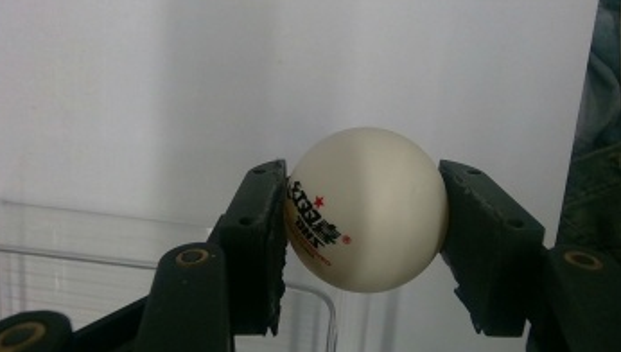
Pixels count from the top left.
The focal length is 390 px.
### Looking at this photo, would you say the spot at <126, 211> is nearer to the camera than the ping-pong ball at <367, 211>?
nope

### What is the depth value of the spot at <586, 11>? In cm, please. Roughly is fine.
20 centimeters

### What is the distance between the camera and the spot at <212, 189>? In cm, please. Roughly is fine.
25 centimeters

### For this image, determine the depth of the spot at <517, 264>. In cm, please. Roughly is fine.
6 centimeters

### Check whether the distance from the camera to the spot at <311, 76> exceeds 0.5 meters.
nope

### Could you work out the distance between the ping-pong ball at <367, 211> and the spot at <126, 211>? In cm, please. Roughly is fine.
23 centimeters

